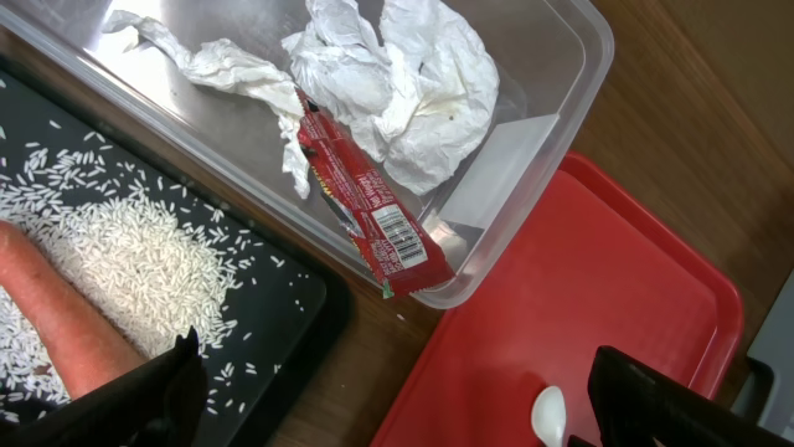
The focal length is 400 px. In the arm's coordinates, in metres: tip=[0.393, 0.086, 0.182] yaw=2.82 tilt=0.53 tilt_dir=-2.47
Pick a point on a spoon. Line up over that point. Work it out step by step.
Spoon: pixel (550, 402)
Where the gripper would land: (310, 267)
Error right in the image ≈ 0.202 m
Error up in the image ≈ -0.122 m
Image right, in the arm's axes = (cos(yaw), sin(yaw)) = (cos(2.82), sin(2.82)) = (-0.949, 0.316)
Image up, in the arm's axes = (-sin(yaw), cos(yaw)) = (-0.316, -0.949)
Move = error right × image right + error up × image up = 0.202 × (-0.949, 0.316) + (-0.122) × (-0.316, -0.949) = (-0.153, 0.180) m
Goal = tip + move = (0.393, 0.086) + (-0.153, 0.180) = (0.240, 0.266) m
Distance to move = √((-0.153)² + 0.180²) = 0.236 m
Lined up to begin with (within 0.02 m)? 0.236 ≥ 0.02, so no
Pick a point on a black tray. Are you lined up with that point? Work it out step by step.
Black tray: pixel (290, 309)
Where the gripper would land: (310, 267)
Error right in the image ≈ -0.014 m
Error up in the image ≈ -0.029 m
Image right, in the arm's axes = (cos(yaw), sin(yaw)) = (cos(2.82), sin(2.82)) = (-0.949, 0.316)
Image up, in the arm's axes = (-sin(yaw), cos(yaw)) = (-0.316, -0.949)
Move = error right × image right + error up × image up = -0.014 × (-0.949, 0.316) + (-0.029) × (-0.316, -0.949) = (0.022, 0.023) m
Goal = tip + move = (0.393, 0.086) + (0.022, 0.023) = (0.415, 0.109) m
Distance to move = √(0.022² + 0.023²) = 0.032 m
Lined up (within 0.02 m)? 0.032 ≥ 0.02, so no
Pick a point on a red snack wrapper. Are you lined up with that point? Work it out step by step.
Red snack wrapper: pixel (401, 253)
Where the gripper would land: (310, 267)
Error right in the image ≈ 0.032 m
Error up in the image ≈ 0.018 m
Image right, in the arm's axes = (cos(yaw), sin(yaw)) = (cos(2.82), sin(2.82)) = (-0.949, 0.316)
Image up, in the arm's axes = (-sin(yaw), cos(yaw)) = (-0.316, -0.949)
Move = error right × image right + error up × image up = 0.032 × (-0.949, 0.316) + 0.018 × (-0.316, -0.949) = (-0.036, -0.007) m
Goal = tip + move = (0.393, 0.086) + (-0.036, -0.007) = (0.357, 0.079) m
Distance to move = √((-0.036)² + (-0.007)²) = 0.037 m
Lined up (within 0.02 m)? 0.037 ≥ 0.02, so no
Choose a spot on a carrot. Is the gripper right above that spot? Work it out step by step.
Carrot: pixel (92, 354)
Where the gripper would land: (310, 267)
Error right in the image ≈ -0.121 m
Error up in the image ≈ -0.041 m
Image right, in the arm's axes = (cos(yaw), sin(yaw)) = (cos(2.82), sin(2.82)) = (-0.949, 0.316)
Image up, in the arm's axes = (-sin(yaw), cos(yaw)) = (-0.316, -0.949)
Move = error right × image right + error up × image up = -0.121 × (-0.949, 0.316) + (-0.041) × (-0.316, -0.949) = (0.128, 0.001) m
Goal = tip + move = (0.393, 0.086) + (0.128, 0.001) = (0.521, 0.087) m
Distance to move = √(0.128² + 0.001²) = 0.128 m
Lined up (within 0.02 m)? 0.128 ≥ 0.02, so no
